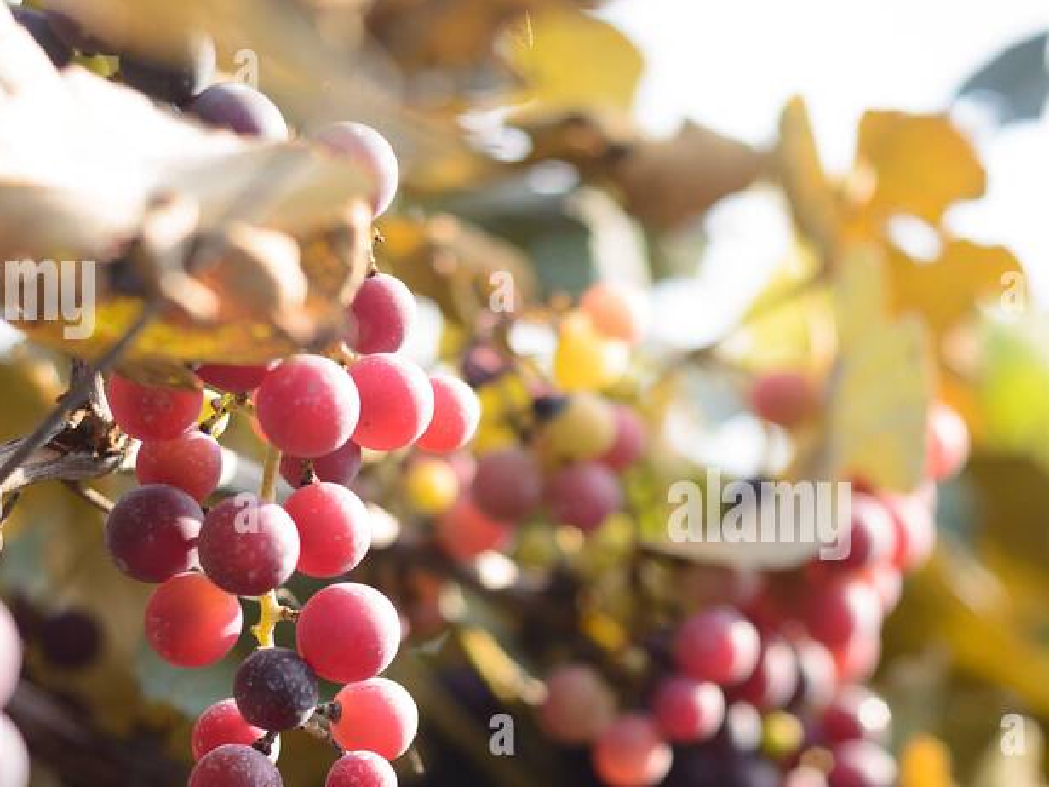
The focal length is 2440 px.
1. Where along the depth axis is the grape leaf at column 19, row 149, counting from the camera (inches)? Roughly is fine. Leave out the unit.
12
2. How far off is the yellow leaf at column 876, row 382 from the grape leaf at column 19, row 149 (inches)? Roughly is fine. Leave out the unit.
9
